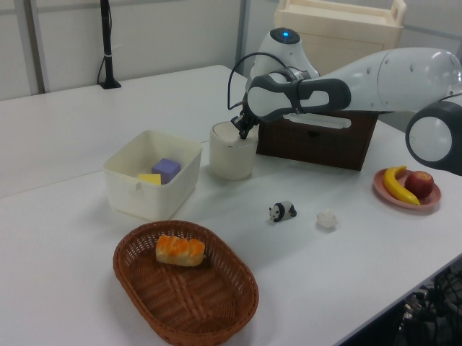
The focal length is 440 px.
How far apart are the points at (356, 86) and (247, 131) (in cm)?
47.7
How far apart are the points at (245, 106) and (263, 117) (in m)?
0.192
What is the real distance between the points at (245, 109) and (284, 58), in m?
0.206
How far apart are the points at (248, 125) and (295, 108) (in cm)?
32.3
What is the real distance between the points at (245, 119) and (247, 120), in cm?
1.6
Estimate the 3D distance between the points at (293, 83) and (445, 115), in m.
0.316
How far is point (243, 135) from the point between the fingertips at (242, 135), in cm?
1.7
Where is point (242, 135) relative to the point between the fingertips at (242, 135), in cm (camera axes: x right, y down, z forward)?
-0.1, 0.2, -2.0
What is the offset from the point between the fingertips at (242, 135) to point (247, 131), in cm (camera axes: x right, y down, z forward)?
1.1, -0.7, -3.2
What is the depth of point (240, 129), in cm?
118.5
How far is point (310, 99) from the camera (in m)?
0.841
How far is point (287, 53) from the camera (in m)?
0.960
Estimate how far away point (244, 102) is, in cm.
113.0
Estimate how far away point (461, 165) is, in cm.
63.7
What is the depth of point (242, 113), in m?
1.154
